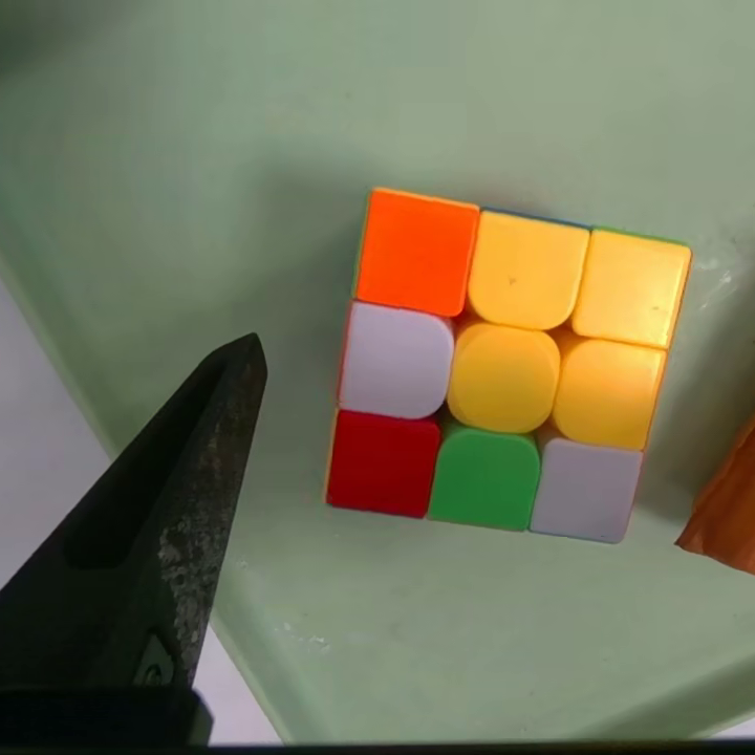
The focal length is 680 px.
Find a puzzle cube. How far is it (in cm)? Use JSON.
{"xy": [508, 366], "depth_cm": 11.6}
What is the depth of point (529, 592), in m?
0.19
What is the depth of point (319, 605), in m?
0.18
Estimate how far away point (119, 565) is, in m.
0.07
